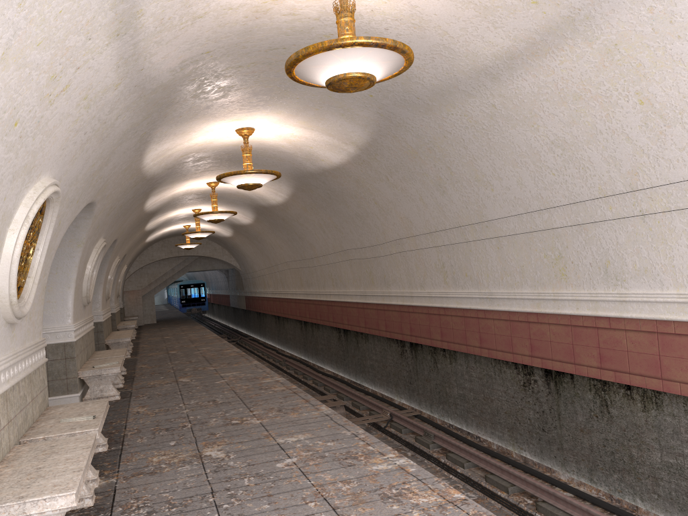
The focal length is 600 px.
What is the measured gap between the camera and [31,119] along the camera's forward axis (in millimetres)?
3776

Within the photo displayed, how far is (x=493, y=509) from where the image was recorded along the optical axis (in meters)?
6.71

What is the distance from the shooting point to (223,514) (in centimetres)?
426

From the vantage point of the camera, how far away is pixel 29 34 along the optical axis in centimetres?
301

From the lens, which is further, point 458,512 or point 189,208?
point 189,208

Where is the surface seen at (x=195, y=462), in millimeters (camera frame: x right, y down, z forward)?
(-1388, 1916, 5581)

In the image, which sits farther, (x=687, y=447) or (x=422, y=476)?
(x=687, y=447)

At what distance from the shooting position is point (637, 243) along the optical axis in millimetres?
5646

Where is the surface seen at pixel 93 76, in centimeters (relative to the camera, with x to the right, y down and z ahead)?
(-181, -131, 429)

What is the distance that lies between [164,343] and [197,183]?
6.40 m

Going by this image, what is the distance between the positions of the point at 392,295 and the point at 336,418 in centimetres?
492

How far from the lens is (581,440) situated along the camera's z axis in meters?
6.84

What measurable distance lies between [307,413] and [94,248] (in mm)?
5297

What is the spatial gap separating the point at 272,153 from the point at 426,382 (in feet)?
16.3

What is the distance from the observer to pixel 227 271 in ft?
114

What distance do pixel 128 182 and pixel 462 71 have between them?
18.0 ft

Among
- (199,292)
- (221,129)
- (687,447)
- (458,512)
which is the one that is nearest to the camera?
(458,512)

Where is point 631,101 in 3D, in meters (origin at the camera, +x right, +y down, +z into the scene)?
(2.39, -1.31, 4.97)

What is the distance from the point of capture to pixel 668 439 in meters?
5.67

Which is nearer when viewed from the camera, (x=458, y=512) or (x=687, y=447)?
(x=458, y=512)

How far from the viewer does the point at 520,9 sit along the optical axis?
15.9 feet

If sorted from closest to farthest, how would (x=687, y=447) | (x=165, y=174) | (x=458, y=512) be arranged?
(x=458, y=512) < (x=687, y=447) < (x=165, y=174)

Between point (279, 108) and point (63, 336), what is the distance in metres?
4.68
